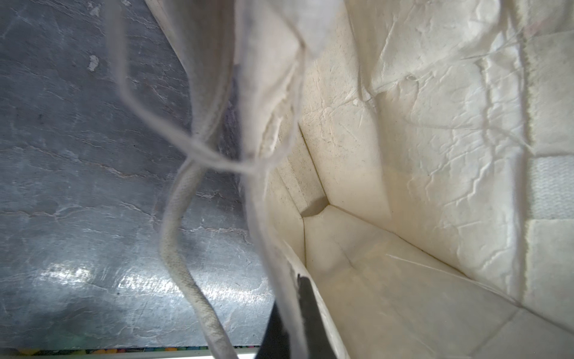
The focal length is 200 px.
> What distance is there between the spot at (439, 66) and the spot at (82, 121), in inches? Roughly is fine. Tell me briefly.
Approximately 12 inches.
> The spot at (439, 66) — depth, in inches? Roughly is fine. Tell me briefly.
About 5 inches from the camera.
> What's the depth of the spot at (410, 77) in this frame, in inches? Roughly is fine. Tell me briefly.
6 inches from the camera.
